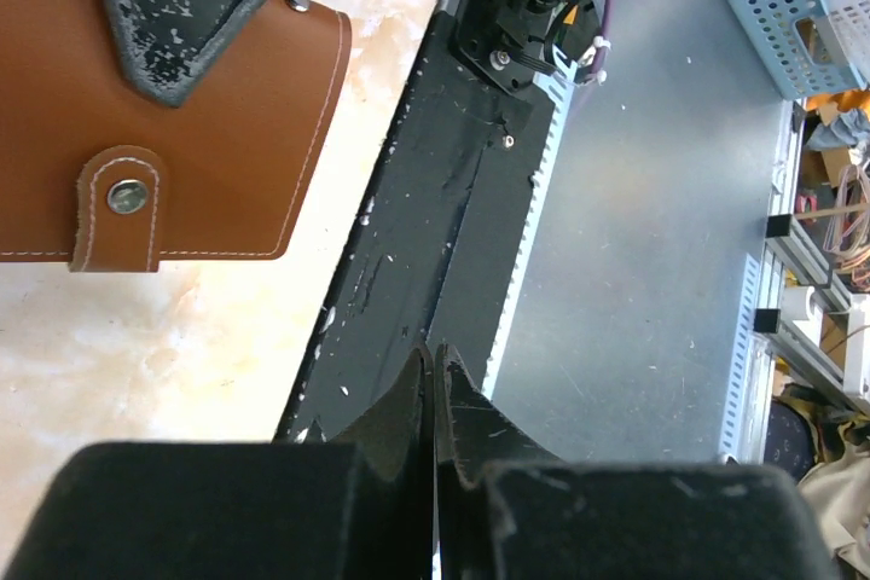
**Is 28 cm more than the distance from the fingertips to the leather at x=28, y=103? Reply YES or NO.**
YES

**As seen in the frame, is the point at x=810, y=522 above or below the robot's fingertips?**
below

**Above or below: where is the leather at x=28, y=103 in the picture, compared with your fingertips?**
above

